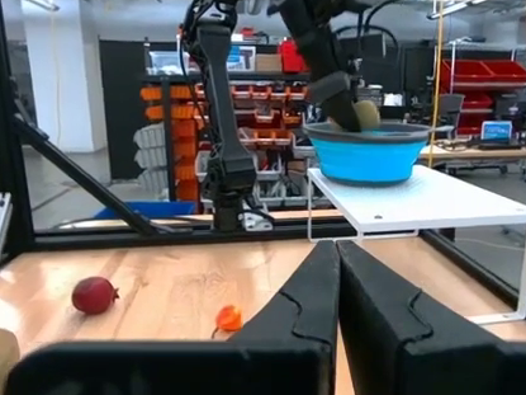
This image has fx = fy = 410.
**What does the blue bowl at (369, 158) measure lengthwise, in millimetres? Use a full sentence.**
Physically, the blue bowl at (369, 158) is about 145mm in length.

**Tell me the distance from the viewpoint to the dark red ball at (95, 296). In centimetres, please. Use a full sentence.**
The dark red ball at (95, 296) is at a depth of 50.4cm.

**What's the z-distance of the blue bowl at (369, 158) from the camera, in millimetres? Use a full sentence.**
From the viewpoint of this photo, the blue bowl at (369, 158) is 561mm away.

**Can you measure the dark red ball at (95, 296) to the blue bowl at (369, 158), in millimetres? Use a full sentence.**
distance from the dark red ball at (95, 296) to the blue bowl at (369, 158) is roughly 394mm

